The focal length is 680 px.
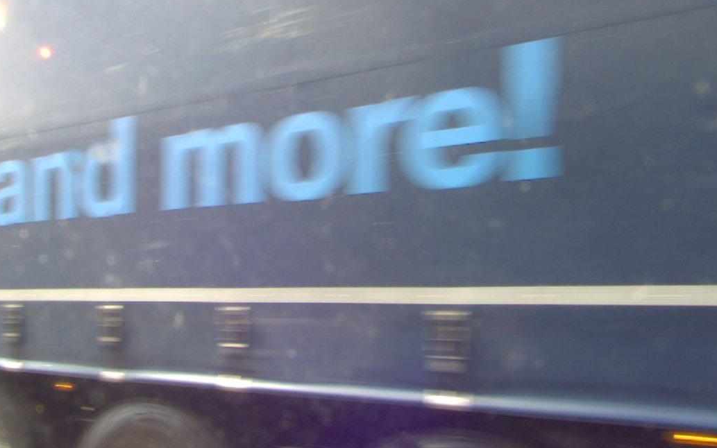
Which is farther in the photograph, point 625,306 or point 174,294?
point 174,294

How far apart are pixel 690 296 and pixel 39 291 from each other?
250 cm

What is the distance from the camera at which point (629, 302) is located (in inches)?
73.6

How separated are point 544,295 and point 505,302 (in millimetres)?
103

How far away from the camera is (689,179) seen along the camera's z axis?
6.30 feet

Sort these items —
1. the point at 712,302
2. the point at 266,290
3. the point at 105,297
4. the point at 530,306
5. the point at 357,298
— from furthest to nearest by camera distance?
the point at 105,297 → the point at 266,290 → the point at 357,298 → the point at 530,306 → the point at 712,302

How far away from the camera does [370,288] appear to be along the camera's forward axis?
216 centimetres

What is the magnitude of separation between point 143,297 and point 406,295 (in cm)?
108

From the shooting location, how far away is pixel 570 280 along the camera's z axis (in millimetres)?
1803

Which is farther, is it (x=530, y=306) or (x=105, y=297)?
(x=105, y=297)

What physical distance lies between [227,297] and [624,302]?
127cm

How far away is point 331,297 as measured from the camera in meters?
2.20

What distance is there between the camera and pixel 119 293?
2.64m

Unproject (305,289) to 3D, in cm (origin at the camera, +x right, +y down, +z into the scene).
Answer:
(-18, 22, 225)

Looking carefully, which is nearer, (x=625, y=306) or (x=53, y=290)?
(x=625, y=306)

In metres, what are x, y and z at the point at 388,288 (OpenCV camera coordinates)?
(0.09, 0.20, 2.10)

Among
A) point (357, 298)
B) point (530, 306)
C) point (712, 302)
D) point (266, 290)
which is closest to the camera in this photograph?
point (712, 302)

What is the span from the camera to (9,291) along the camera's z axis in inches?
117

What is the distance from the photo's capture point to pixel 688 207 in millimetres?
1898

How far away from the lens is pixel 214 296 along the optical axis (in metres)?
2.41

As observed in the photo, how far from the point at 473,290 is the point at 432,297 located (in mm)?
114

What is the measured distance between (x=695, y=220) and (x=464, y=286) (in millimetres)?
600

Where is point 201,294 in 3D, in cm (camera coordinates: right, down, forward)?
(-57, 25, 242)
